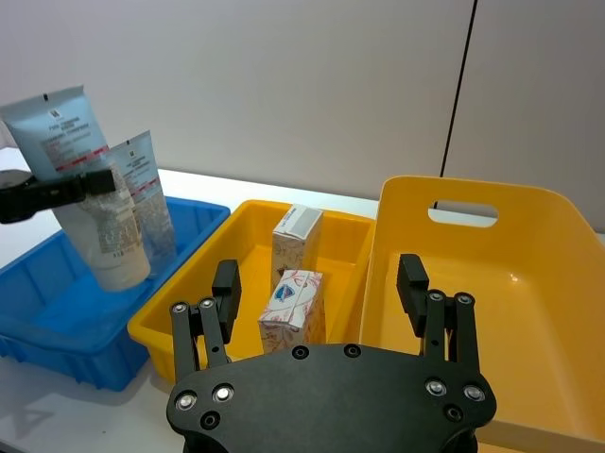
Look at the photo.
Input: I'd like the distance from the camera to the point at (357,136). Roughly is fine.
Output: Approximately 57 cm.
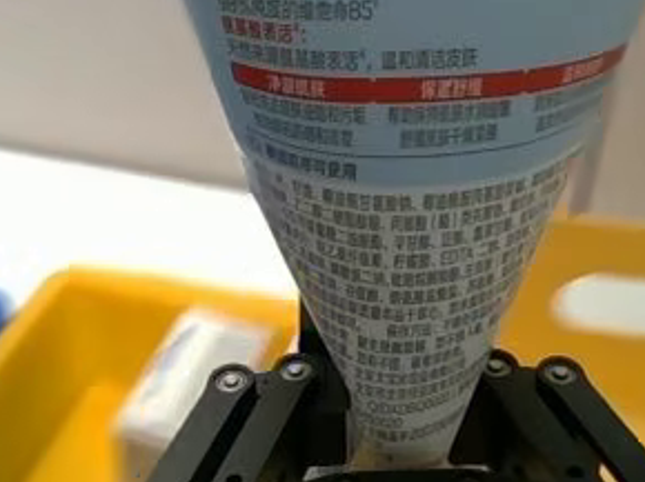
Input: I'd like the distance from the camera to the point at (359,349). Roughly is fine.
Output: Approximately 13 cm.
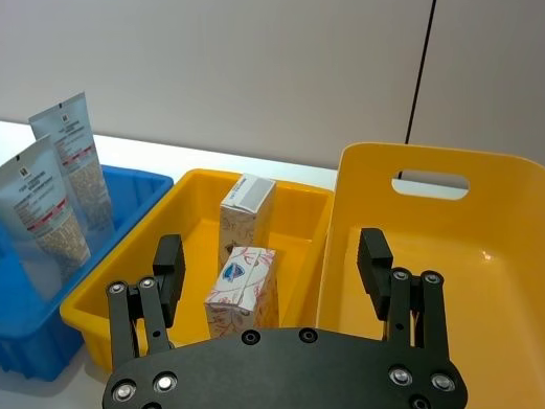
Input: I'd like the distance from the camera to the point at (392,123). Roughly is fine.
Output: Approximately 57 cm.
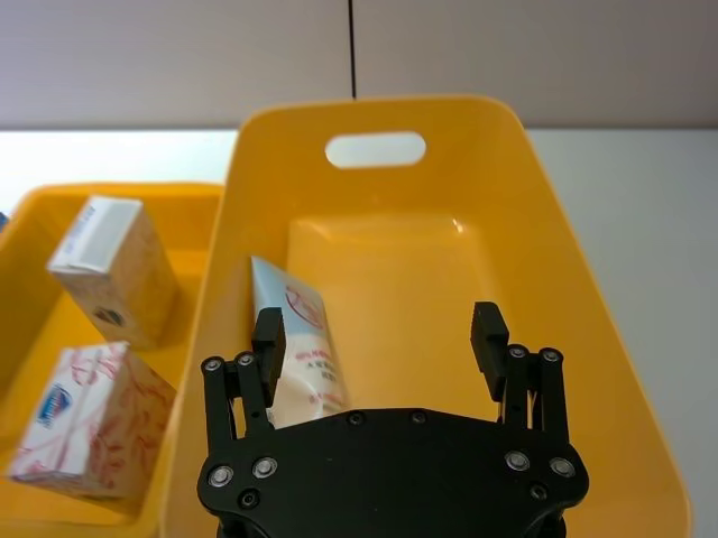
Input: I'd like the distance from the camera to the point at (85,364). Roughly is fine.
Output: Approximately 21 cm.
